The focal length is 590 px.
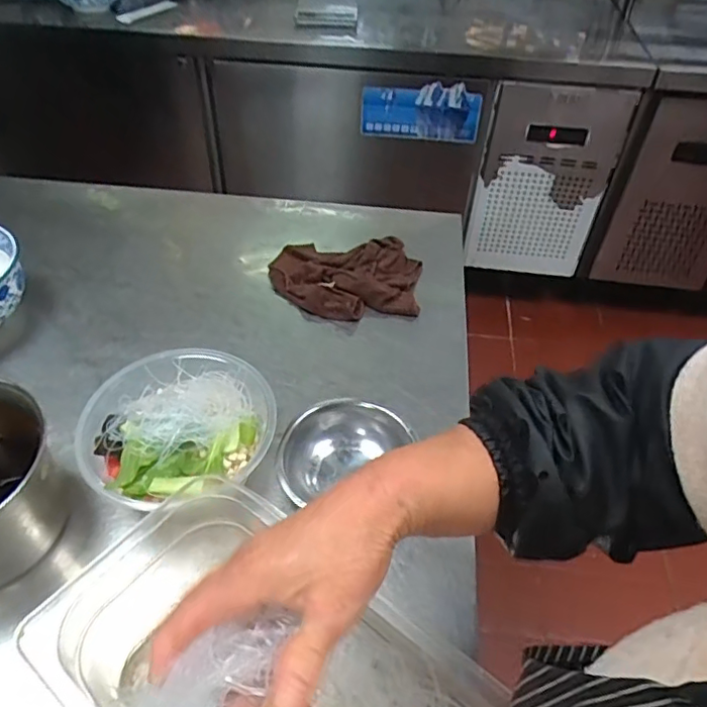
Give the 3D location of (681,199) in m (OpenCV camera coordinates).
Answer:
(0.876, -0.412, 1.577)

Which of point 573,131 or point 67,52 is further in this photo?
point 67,52

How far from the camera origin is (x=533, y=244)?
1.720 m

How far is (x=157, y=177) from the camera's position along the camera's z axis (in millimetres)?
1777

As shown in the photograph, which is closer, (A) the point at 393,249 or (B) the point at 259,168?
(A) the point at 393,249

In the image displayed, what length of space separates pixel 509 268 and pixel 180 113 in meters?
1.043

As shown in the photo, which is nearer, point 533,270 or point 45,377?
point 45,377

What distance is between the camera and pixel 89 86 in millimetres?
1718

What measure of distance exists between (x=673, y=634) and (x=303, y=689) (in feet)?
0.540

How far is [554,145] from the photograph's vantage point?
5.054ft

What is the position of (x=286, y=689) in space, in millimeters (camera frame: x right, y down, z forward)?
(-28, 142, 249)

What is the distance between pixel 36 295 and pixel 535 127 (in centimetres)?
126.6

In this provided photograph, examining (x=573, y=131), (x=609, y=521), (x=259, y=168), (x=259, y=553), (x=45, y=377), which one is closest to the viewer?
(x=259, y=553)

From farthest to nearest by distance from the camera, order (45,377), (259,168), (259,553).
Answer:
(259,168)
(45,377)
(259,553)

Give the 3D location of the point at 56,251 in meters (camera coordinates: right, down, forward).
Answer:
(-0.398, -0.136, 0.789)

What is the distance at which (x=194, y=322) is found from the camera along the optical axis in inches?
27.64

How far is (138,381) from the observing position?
556 mm

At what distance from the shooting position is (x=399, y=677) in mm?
378

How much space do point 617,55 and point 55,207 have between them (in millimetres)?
1359

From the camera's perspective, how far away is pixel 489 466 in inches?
12.67

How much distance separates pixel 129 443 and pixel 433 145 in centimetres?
131.1

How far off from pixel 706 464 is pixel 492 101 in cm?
140.5

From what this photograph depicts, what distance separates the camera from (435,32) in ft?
6.087
